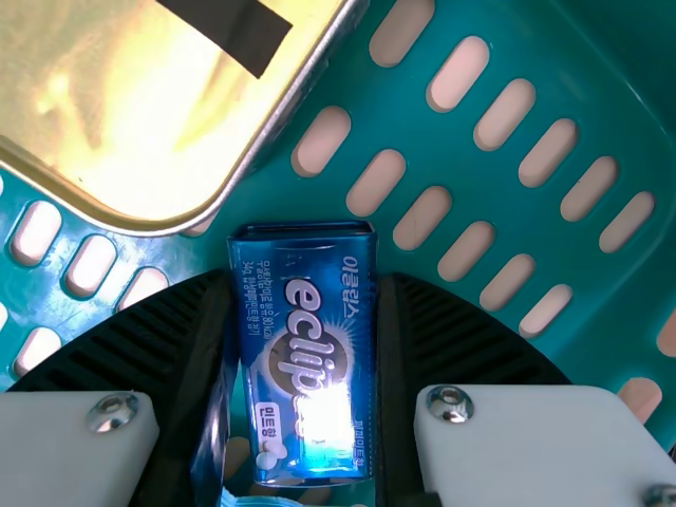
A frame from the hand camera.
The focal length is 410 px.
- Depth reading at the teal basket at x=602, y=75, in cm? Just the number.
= 11.3
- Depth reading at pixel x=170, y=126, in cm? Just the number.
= 6.4
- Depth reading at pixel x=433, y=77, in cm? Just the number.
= 11.1
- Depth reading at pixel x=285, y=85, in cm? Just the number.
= 6.3
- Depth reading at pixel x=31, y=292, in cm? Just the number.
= 12.2
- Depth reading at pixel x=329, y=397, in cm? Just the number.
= 11.8
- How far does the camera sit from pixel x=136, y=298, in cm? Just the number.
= 12.5
